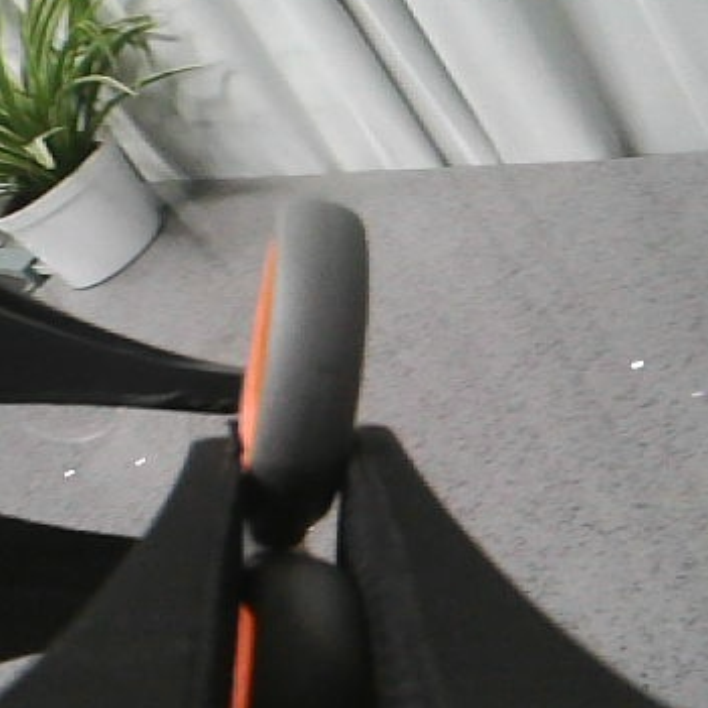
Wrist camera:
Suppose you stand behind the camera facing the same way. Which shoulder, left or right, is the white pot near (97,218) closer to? left
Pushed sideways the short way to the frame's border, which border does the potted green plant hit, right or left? left
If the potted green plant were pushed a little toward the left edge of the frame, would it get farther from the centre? yes
